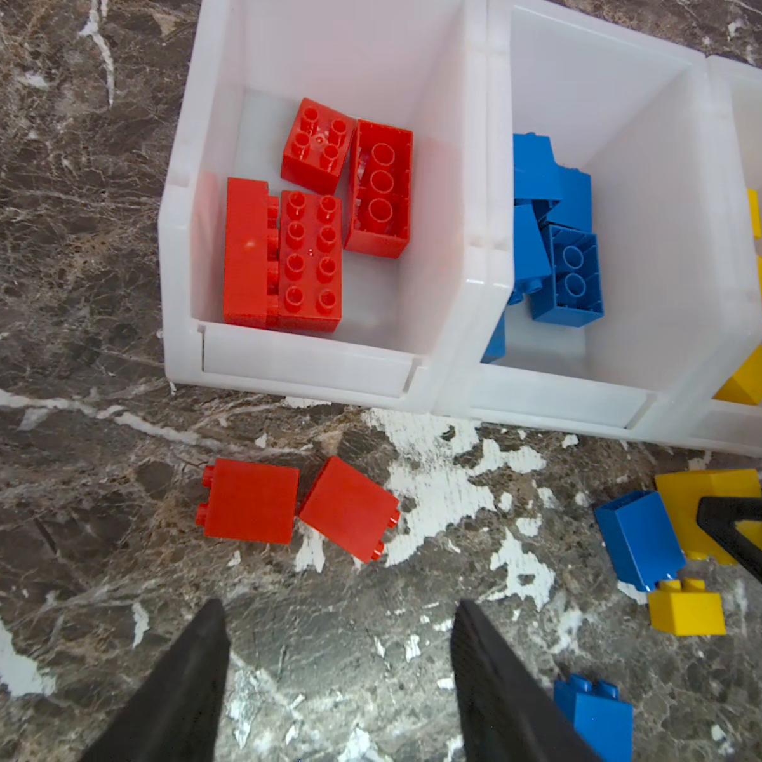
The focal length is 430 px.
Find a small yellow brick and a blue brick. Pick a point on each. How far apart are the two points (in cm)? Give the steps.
Small yellow brick: pixel (744, 390), depth: about 23.7 cm
Blue brick: pixel (634, 522), depth: about 22.8 cm
Difference in the image plane: about 9.4 cm
Depth difference = 23.7 - 22.8 = 0.9 cm
Total distance = sqrt(difference in the image plane^2 + depth difference^2) = sqrt(9.4^2 + 0.9^2) = 9.4 cm
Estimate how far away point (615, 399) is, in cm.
20.9
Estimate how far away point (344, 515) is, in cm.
19.9
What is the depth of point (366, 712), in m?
0.198
